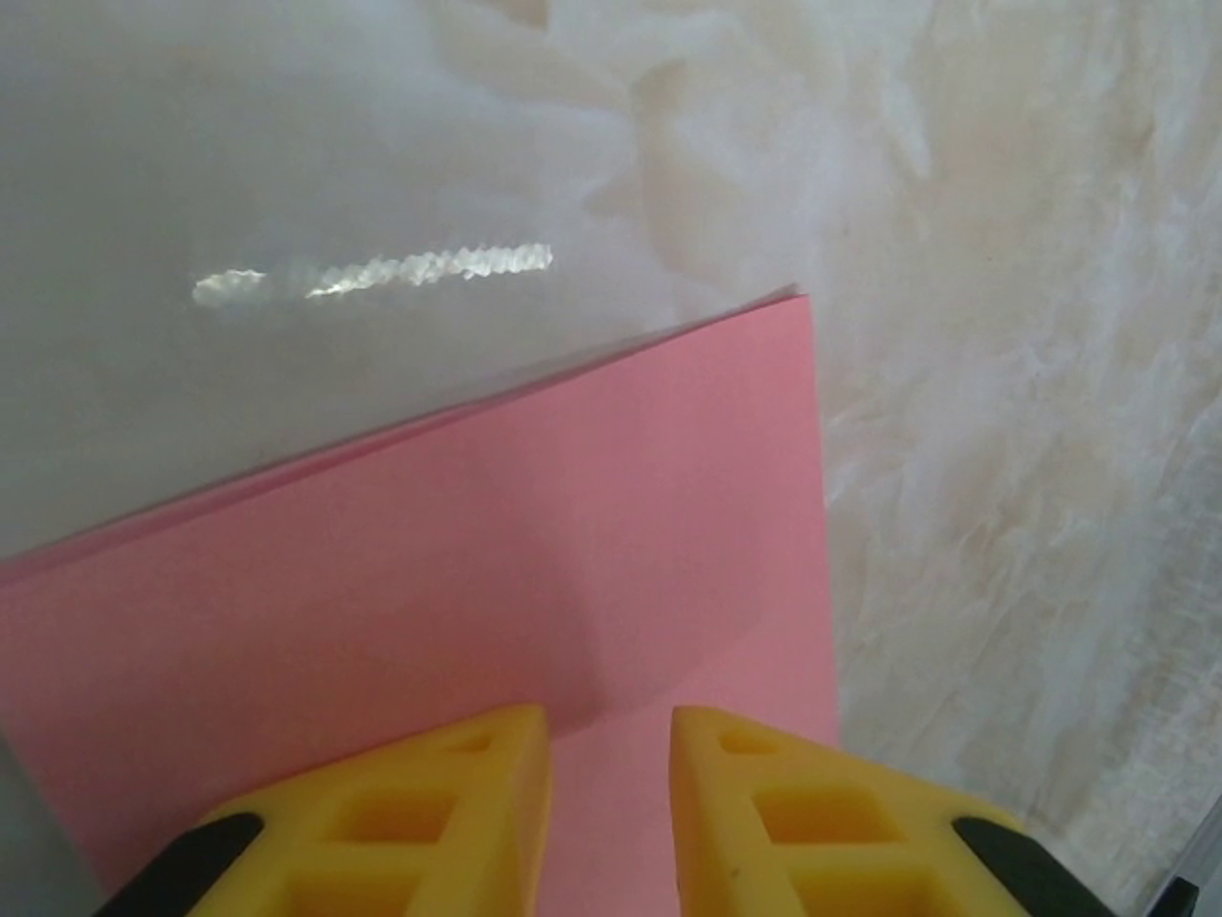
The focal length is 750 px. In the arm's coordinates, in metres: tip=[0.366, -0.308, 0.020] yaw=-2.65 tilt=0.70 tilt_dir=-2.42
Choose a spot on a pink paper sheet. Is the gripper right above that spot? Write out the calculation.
Pink paper sheet: at (478, 554)
Spot straight below the gripper: (587, 726)
Offset right in the picture ~ -0.014 m
Offset up in the picture ~ 0.028 m
Picture right, in the arm's axes = (cos(yaw), sin(yaw)) = (cos(-2.65), sin(-2.65)) = (-0.882, -0.472)
Picture up, in the arm's axes = (-sin(yaw), cos(yaw)) = (0.472, -0.882)
Move = offset right * picture right + offset up * picture up = -0.014 * (-0.882, -0.472) + 0.028 * (0.472, -0.882) = (0.026, -0.018) m
New position = tip + move = (0.366, -0.308) + (0.026, -0.018) = (0.392, -0.326) m
Distance to move = sqrt(0.026**2 + (-0.018)**2) = 0.032 m
Lined up (within 0.02 m)? 0.032 >= 0.02, so no
